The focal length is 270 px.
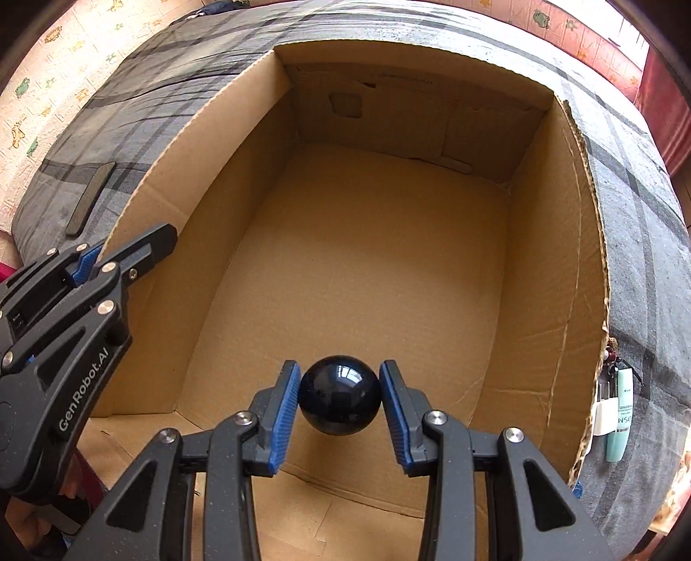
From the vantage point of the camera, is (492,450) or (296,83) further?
(296,83)

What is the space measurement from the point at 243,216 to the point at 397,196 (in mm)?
126

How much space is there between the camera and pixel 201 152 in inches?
4.94

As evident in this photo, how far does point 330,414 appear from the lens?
0.329 ft

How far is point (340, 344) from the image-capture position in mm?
176

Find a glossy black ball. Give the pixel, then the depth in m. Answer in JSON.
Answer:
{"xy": [340, 398], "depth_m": 0.100}

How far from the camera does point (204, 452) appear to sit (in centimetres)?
6.2

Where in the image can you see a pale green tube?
(620, 414)

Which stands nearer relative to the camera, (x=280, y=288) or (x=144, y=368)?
(x=144, y=368)

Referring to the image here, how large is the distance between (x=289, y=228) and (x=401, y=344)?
4.88 inches

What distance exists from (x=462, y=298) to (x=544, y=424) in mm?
112

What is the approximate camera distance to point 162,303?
0.464 ft

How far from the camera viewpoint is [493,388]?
0.137 metres

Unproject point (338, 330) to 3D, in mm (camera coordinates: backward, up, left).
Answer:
(-179, -21, 1)

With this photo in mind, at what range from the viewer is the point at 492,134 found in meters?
0.153

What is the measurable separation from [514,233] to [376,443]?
0.596 feet

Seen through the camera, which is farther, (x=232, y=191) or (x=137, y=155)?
(x=137, y=155)

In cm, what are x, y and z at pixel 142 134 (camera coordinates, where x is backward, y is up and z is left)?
(-30.2, 29.1, 35.0)

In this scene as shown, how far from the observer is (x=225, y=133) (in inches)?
5.30
